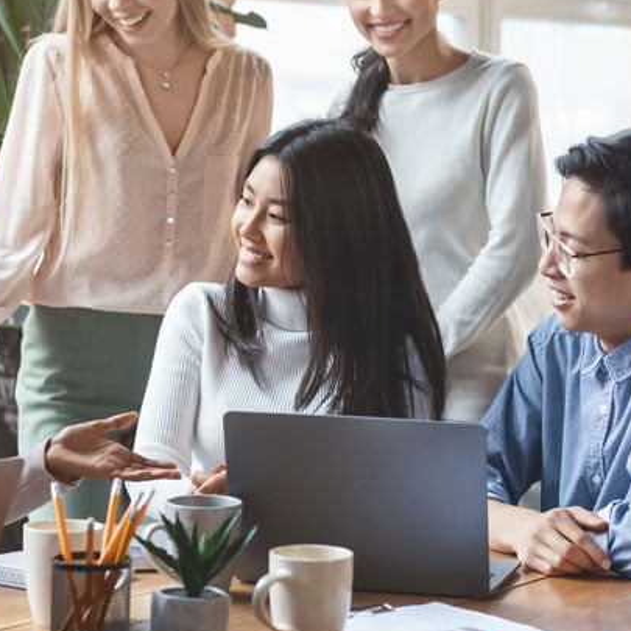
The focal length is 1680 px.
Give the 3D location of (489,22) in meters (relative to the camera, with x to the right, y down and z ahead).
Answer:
(0.61, -1.02, 5.84)

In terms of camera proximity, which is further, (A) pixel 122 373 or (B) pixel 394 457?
(A) pixel 122 373

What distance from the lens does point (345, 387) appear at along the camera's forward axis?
7.21ft

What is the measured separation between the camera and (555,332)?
6.81 feet

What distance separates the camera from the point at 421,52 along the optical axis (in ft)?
9.55

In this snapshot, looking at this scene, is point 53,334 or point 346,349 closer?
point 346,349

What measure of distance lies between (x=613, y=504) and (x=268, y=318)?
1.88 feet

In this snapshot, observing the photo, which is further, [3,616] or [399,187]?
[399,187]

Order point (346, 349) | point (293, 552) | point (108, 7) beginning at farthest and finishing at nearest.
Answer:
1. point (108, 7)
2. point (346, 349)
3. point (293, 552)

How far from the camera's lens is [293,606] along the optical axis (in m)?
1.54

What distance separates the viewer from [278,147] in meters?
2.27

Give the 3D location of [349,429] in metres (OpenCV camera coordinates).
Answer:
(0.04, 0.12, 1.71)

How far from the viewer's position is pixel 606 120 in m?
6.53

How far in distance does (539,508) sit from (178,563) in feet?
2.83

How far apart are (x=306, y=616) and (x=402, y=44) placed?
154cm

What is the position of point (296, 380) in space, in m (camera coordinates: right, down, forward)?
(-0.02, 0.09, 2.21)

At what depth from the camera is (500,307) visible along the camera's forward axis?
274cm

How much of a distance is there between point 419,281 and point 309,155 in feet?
0.76

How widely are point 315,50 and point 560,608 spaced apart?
3.60 meters

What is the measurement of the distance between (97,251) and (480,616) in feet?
3.90

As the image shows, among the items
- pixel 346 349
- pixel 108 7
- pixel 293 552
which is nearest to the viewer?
pixel 293 552

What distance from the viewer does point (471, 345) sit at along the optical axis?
2788 millimetres

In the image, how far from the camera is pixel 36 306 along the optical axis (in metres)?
2.75
